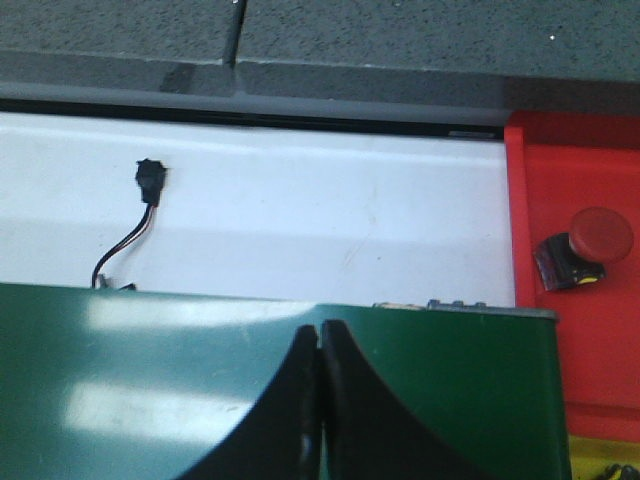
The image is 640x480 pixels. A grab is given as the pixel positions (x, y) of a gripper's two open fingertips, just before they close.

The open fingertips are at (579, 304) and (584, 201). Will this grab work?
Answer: Yes

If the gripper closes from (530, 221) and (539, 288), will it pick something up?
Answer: No

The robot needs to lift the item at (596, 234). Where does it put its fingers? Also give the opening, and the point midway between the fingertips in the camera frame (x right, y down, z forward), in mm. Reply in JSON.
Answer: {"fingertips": [[547, 218], [618, 284]], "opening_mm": 60, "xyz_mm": [177, 15, 333]}

